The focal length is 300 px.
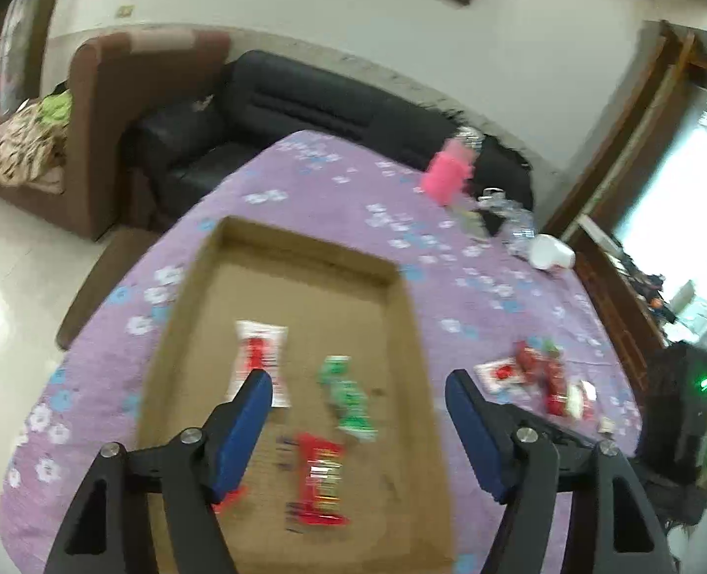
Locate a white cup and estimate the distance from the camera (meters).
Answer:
[552, 253], 0.592 meters

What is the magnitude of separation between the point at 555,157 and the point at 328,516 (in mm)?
2139

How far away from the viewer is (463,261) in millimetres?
491

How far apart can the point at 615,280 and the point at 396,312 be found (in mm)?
1296

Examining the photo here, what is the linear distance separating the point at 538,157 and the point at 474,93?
58.0 centimetres

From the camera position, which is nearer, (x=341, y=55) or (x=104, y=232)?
(x=104, y=232)

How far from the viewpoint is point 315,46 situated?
1.259 m

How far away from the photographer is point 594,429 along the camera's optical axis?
12.81 inches

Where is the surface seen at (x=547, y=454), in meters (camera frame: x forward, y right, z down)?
(0.056, 0.049, 0.042)

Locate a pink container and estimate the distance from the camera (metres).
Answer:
[446,178], 0.594 metres

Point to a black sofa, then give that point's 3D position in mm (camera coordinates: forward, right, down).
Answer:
(283,105), at (1274, -347, -895)

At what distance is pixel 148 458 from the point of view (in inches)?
2.33

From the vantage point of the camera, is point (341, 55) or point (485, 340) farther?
point (341, 55)

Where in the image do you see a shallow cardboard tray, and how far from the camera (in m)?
(411, 336), 0.283 m

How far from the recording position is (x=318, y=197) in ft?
1.463

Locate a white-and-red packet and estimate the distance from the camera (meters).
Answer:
(260, 356), 0.214 meters

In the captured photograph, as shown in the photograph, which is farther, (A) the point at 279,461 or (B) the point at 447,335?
(B) the point at 447,335

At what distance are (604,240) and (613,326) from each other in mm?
447

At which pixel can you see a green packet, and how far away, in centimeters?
[348, 395], 21.9 centimeters

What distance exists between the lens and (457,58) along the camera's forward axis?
1.247 meters

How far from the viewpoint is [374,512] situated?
0.565 feet

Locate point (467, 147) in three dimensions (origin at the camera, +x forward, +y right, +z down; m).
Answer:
(0.554, 0.236, -0.293)

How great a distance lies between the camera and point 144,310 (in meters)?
0.208
